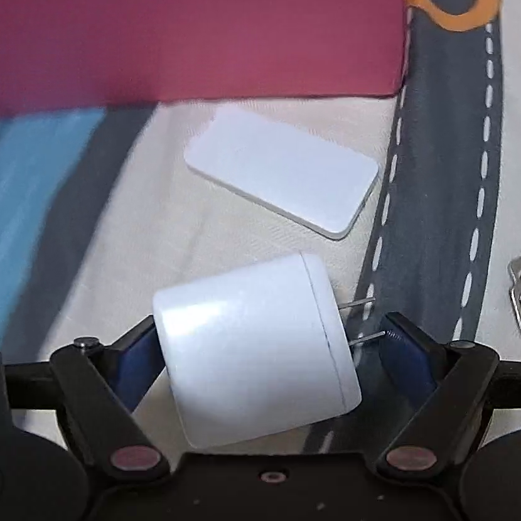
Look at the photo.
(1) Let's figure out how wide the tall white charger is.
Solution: 49 millimetres.
